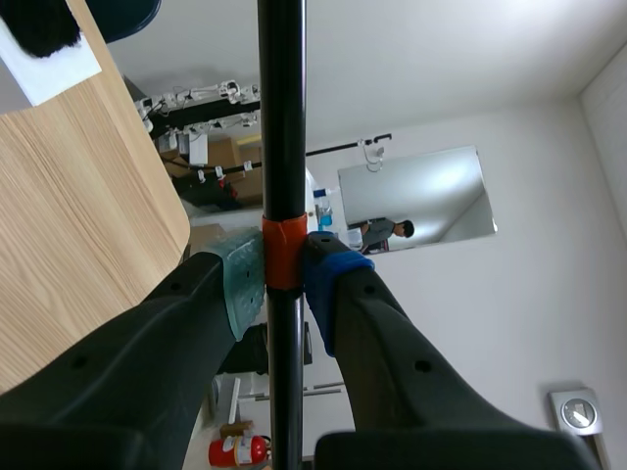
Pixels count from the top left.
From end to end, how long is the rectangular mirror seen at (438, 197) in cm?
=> around 94.6 cm
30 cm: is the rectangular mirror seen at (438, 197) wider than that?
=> yes
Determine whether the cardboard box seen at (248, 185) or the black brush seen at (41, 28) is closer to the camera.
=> the black brush
